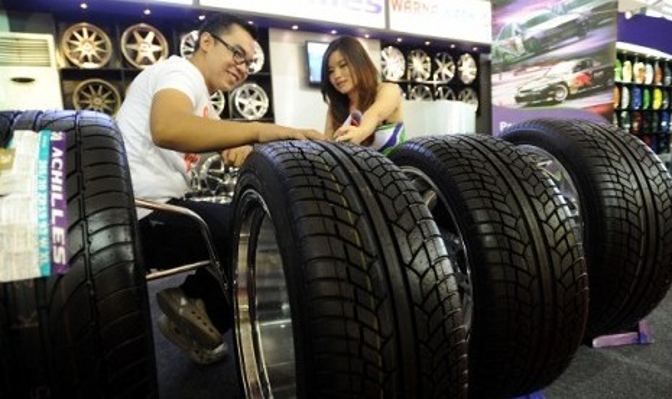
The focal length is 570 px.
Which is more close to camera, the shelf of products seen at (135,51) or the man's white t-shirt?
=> The man's white t-shirt is nearer the lens.
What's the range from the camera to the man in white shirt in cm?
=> 207 cm or so.
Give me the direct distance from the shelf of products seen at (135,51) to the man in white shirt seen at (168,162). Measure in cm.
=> I'd say 316 cm.
